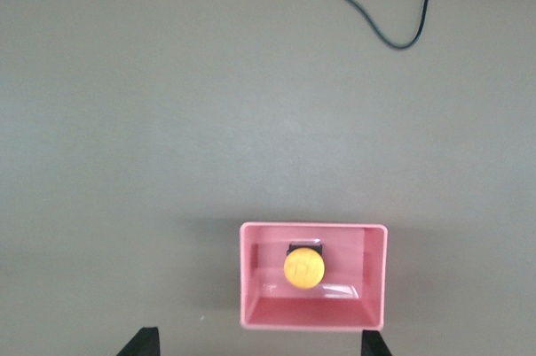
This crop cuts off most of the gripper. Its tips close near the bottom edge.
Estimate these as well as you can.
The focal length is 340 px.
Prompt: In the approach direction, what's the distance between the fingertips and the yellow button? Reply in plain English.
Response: 16.3 cm from the fingertips.

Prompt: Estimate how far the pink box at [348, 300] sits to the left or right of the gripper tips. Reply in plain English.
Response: Roughly 8.7 cm to the right.

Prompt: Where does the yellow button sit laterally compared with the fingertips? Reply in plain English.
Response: 3.0 cm to the right, more or less.

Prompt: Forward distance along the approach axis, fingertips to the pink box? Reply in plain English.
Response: It's 23.6 cm.

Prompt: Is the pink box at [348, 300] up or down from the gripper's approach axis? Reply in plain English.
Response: You'd move down.

